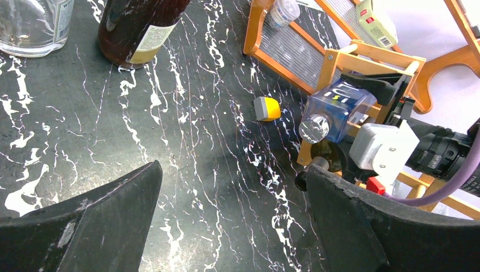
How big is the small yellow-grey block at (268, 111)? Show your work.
Actual size ≈ 4.6 cm
Opposite edges: (265, 97), (270, 121)
Size in pixels = √((270 - 265)² + (121 - 97)²) = 25 px
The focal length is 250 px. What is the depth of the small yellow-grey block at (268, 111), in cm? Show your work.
Depth = focal length · actual size / size in pixels = 250 · 4.6 / 25 = 46.0 cm
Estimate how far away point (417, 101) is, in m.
0.634
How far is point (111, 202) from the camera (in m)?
0.092
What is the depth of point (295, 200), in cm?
47.3
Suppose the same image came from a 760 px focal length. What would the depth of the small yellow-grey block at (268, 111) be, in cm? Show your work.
Depth = focal length · actual size / size in pixels = 760 · 4.6 / 25 = 139.8 cm
